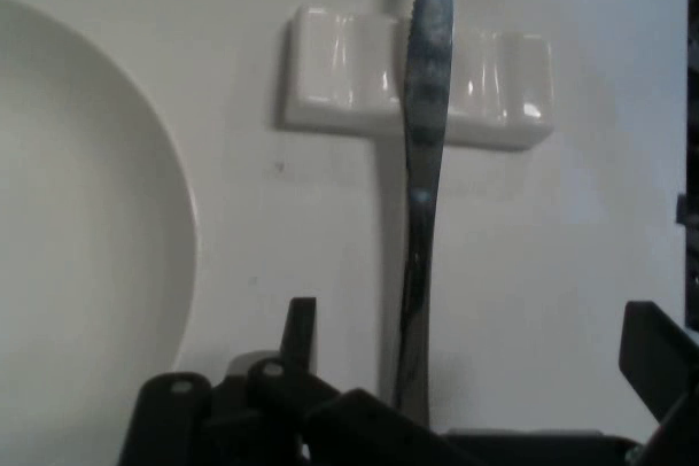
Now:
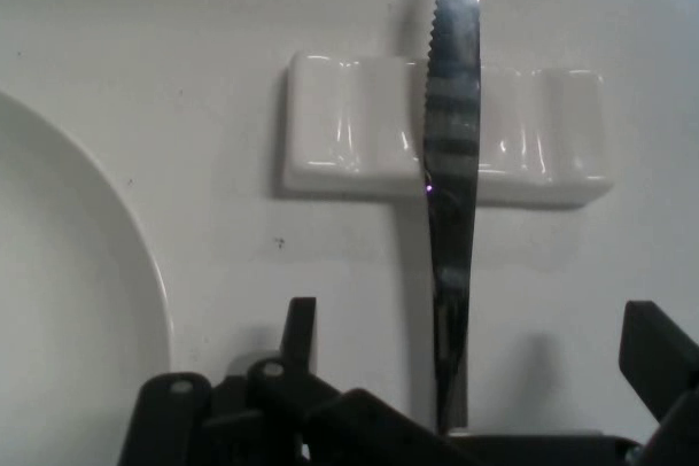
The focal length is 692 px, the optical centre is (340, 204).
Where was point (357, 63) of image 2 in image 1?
[351, 19]
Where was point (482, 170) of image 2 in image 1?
[451, 112]
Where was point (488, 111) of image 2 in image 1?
[457, 65]
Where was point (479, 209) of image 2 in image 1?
[446, 147]
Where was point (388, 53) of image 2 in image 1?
[377, 11]
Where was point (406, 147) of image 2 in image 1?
[390, 91]
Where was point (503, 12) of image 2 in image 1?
out of view
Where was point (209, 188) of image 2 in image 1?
[222, 118]
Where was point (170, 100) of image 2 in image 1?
[190, 41]
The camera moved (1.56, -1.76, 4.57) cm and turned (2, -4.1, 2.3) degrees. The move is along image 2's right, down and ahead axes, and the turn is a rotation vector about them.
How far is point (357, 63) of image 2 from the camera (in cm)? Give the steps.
Match in image 1: (351, 19)
Lens distortion: small
With the camera's turn undone = (351, 19) rotated by (-2, 4.1, -2.3) degrees = (393, 43)
Parallax in x = 393 − 357 = 36 px
Pixels from centre = 393 − 340 = 53 px
Depth = (focal length × move right − pixels from centre × move ahead) / parallax = (692 × 1.56 − 53 × 4.57) / 36 = (1079.52 − 242.21) / 36 = 837.31 / 36 = 23.3 cm
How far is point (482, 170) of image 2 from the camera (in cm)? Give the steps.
Match in image 1: (451, 112)
Lens distortion: small
With the camera's turn undone = (451, 112) rotated by (-2, 4.1, -2.3) degrees = (499, 130)
Parallax in y = 130 − 170 = -40 px
Pixels from centre = 130 − 204 = -74 px
Depth = (focal length × move down − pixels from centre × move ahead) / parallax = (692 × (-1.76) − (-74) × 4.57) / (-40) = (-1217.92 − (-338.18)) / (-40) = -879.74 / (-40) = 22.0 cm
